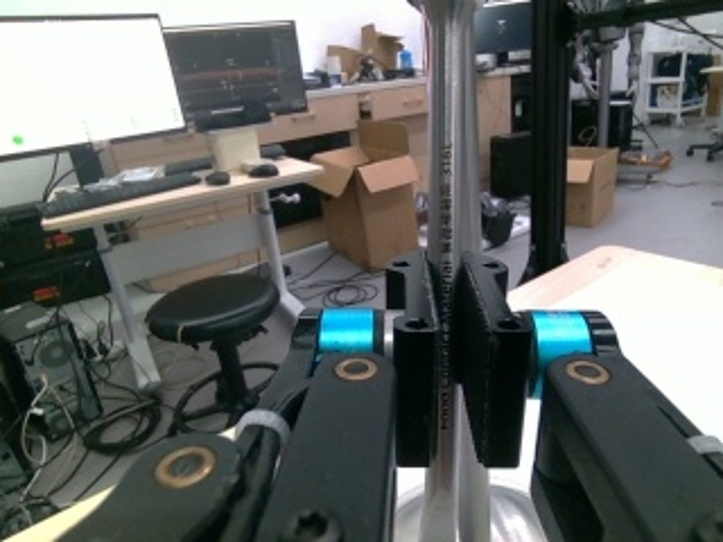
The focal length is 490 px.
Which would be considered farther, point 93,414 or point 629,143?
point 629,143

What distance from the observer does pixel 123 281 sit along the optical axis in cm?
182.8

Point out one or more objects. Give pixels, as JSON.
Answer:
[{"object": "thin metal shaft", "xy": [453, 170]}]

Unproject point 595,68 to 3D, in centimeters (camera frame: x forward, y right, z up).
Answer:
(351.2, 173.7, 150.3)

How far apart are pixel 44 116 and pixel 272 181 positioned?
0.658 m

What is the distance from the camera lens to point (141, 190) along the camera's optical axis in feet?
5.068

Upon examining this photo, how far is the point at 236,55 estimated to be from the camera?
175.1 centimetres

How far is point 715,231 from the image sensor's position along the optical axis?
2.404 m

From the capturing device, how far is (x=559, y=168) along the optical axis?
1429 mm

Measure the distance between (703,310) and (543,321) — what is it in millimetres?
566

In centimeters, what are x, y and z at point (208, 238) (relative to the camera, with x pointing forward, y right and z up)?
(198.6, -59.9, 12.9)

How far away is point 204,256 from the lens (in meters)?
1.996

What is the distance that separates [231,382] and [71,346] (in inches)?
21.11

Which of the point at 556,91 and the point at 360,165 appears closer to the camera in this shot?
the point at 556,91

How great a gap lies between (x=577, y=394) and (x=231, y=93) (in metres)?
1.895

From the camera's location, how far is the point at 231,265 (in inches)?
88.46

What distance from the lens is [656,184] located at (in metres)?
3.334

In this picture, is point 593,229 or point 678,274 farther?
point 593,229
